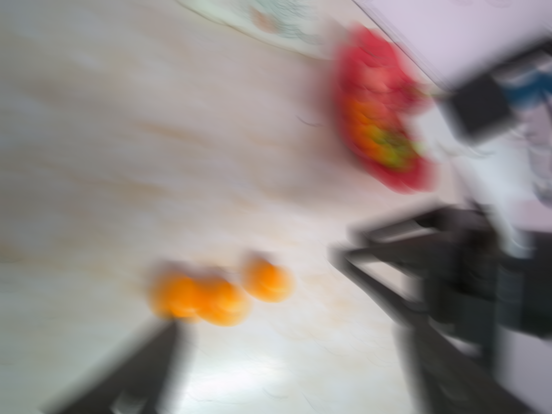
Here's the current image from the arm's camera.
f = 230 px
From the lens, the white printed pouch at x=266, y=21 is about 28 centimeters away.
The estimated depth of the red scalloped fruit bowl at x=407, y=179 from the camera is 37 centimeters.
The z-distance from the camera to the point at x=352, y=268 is 18 centimeters.
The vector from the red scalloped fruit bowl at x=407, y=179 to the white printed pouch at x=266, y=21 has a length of 30 centimeters.
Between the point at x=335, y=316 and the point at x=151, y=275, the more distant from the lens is the point at x=335, y=316.
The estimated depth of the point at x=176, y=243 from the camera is 21 centimeters.
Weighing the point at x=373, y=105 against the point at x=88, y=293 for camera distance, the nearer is the point at x=88, y=293.
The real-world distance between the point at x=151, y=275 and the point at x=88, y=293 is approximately 4 centimeters.
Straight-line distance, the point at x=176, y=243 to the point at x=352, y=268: 15 centimeters.
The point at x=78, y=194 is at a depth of 18 centimeters.
